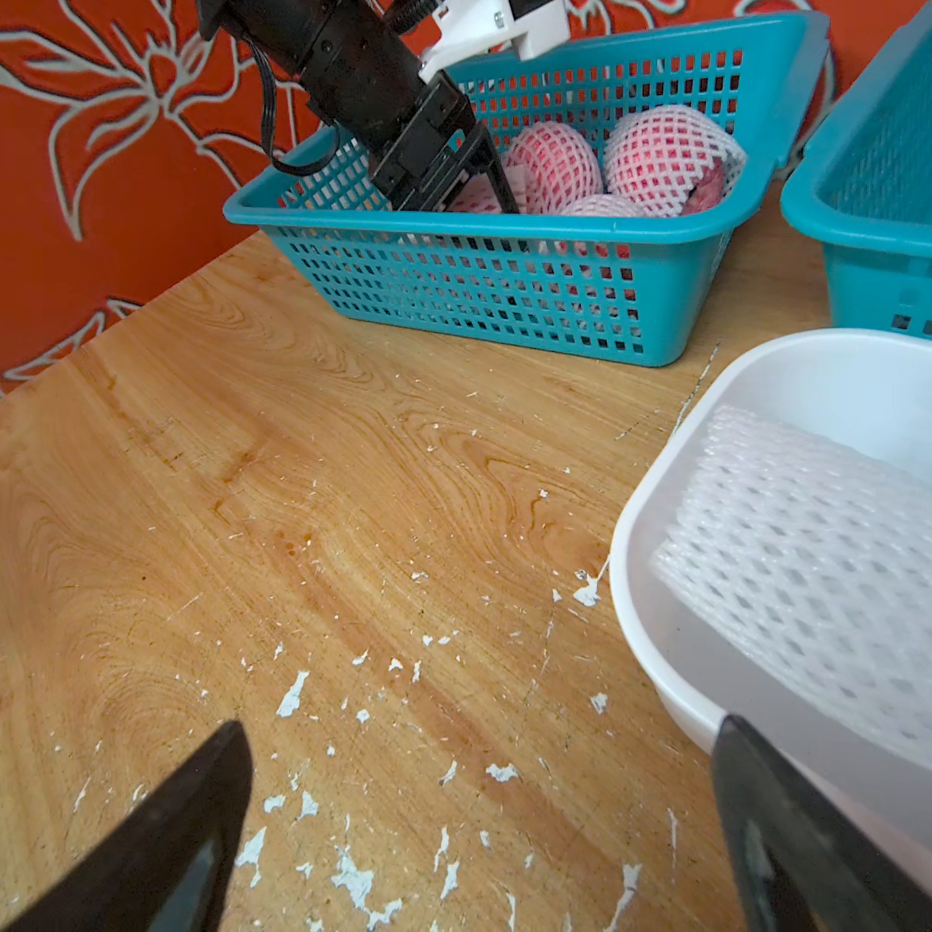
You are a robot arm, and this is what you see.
If the end effector should aim straight at the white tray located at (886, 392), what in-plane move is needed in mm?
right: 160 millimeters, then up: 8 millimeters
How far must the end effector move forward until its tips are level with the white tray located at (886, 392) in mm?
~140 millimeters
